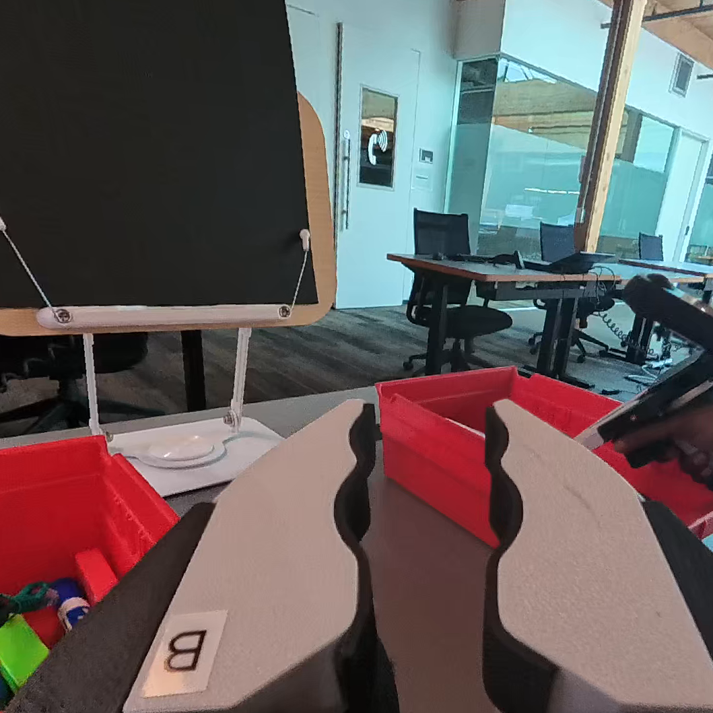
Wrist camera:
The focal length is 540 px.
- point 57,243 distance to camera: 49 centimeters.
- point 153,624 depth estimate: 7 centimeters.
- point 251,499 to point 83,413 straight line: 233 centimeters.
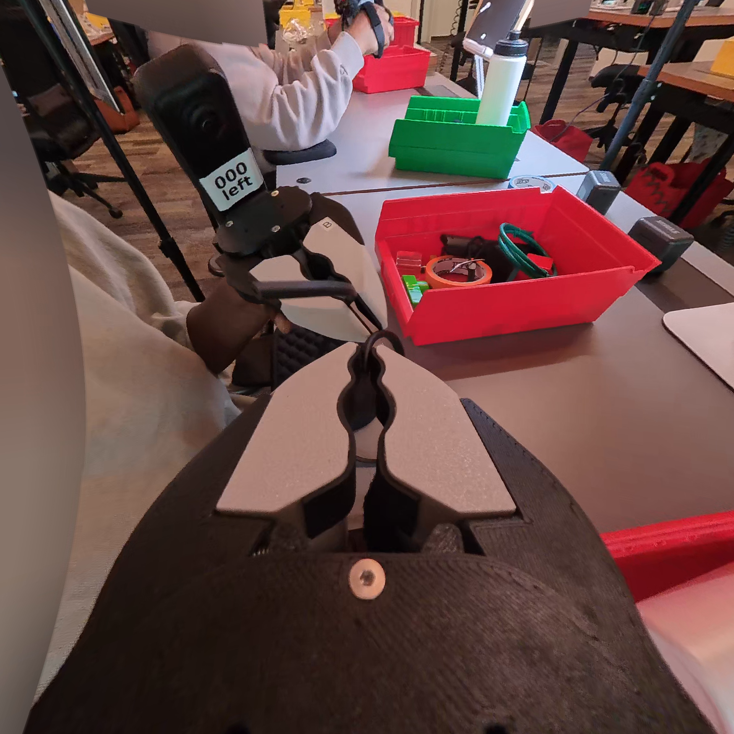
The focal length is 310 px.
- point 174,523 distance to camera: 6 centimeters.
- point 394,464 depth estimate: 7 centimeters.
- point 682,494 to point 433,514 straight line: 38 centimeters.
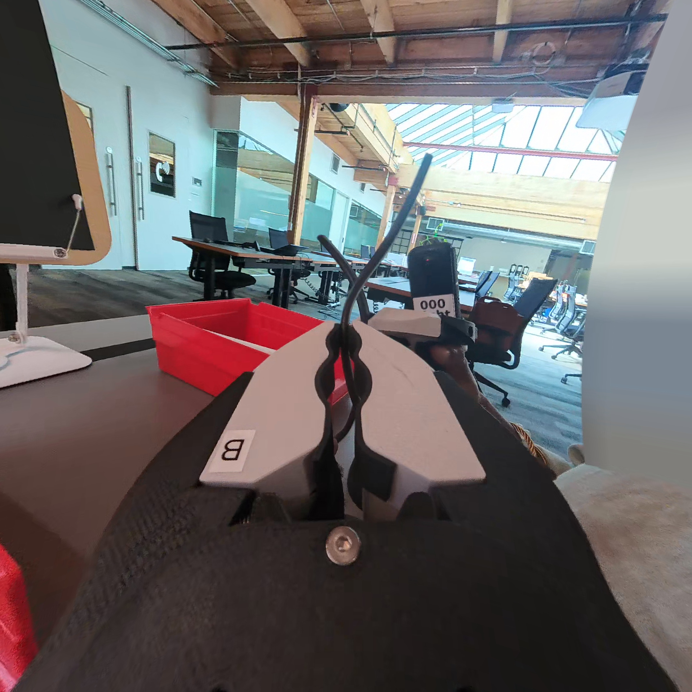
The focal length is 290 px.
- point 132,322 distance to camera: 63 centimeters.
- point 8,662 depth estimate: 11 centimeters.
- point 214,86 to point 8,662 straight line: 653 centimeters.
